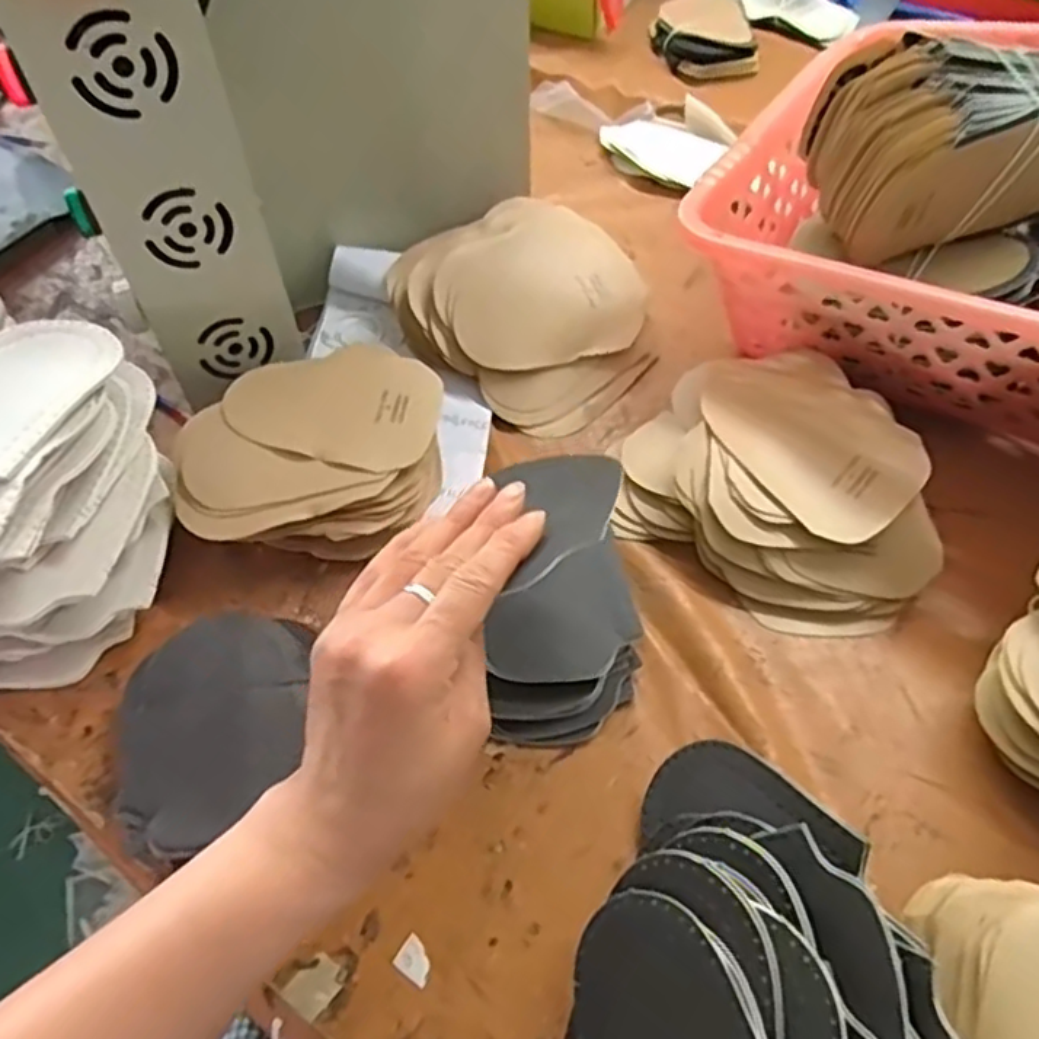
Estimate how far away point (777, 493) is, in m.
0.483
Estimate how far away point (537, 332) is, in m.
0.542
